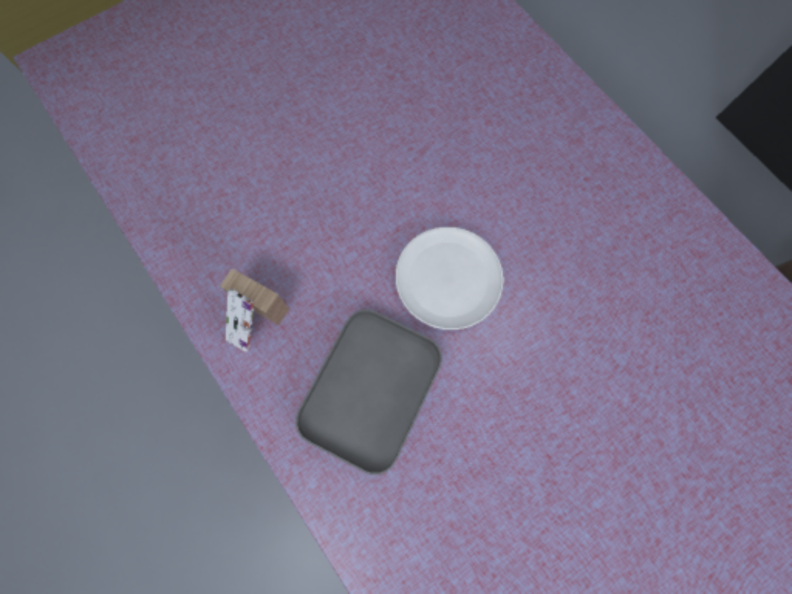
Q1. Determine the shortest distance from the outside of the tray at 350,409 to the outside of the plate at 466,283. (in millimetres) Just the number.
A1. 24

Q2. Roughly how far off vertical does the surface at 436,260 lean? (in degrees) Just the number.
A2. 90

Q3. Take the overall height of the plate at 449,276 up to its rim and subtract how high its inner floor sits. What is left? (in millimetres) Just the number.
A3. 14

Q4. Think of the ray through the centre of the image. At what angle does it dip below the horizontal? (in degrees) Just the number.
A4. 74

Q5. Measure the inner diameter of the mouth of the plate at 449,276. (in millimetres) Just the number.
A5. 199

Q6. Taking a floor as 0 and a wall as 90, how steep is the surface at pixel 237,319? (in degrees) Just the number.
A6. 58

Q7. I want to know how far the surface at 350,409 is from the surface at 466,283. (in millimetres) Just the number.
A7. 320

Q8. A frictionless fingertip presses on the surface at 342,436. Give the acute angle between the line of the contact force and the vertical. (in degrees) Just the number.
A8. 0

